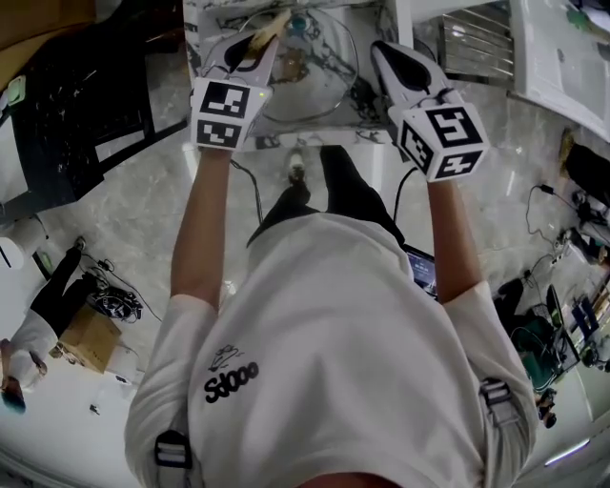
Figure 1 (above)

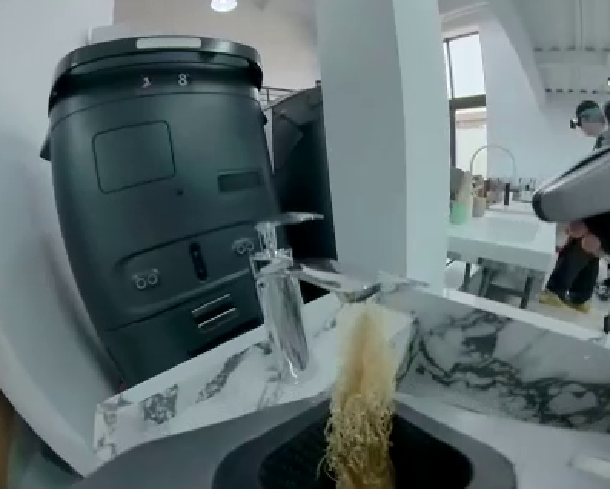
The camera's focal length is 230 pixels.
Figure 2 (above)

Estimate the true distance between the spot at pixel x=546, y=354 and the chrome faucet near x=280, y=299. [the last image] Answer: My estimate is 0.313 m.
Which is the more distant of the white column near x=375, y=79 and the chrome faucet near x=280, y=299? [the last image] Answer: The white column is more distant.
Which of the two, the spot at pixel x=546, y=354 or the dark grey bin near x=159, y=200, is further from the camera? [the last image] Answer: I'd go with the dark grey bin near x=159, y=200.
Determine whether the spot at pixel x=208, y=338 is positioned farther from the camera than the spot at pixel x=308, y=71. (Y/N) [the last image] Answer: N
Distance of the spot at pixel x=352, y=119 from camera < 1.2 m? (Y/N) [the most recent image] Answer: Y
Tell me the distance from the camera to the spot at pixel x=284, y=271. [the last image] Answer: Somewhere near 0.211 m.
